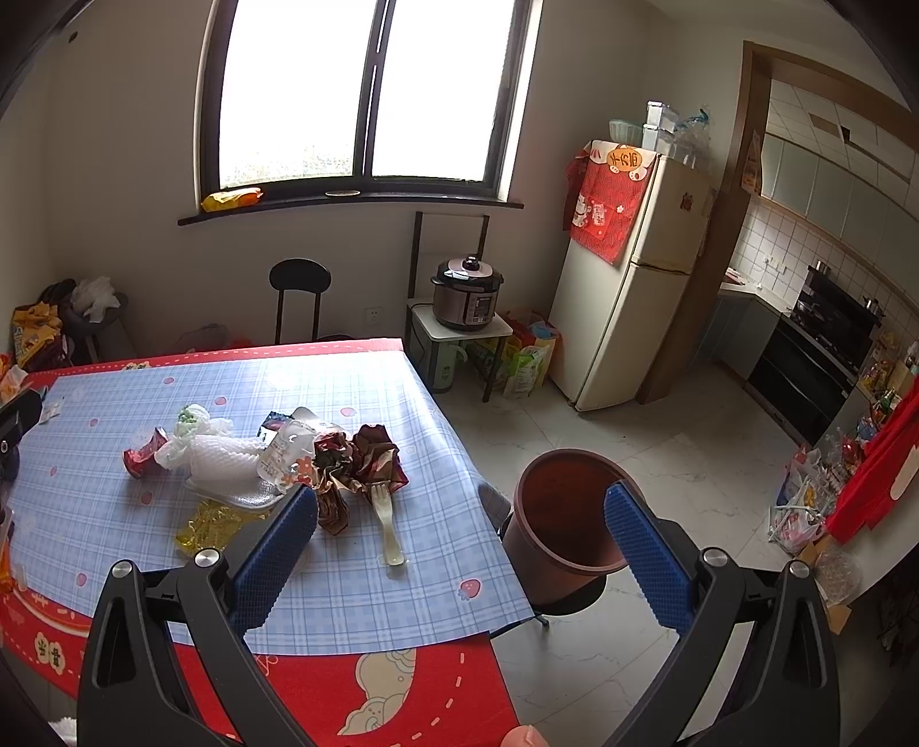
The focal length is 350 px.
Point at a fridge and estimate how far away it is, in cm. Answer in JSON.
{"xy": [610, 315], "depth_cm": 151.0}
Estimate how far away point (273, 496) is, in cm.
42.8
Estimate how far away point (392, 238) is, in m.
1.482
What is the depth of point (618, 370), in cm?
172.2
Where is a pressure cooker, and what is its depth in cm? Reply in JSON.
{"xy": [467, 284], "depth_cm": 134.9}
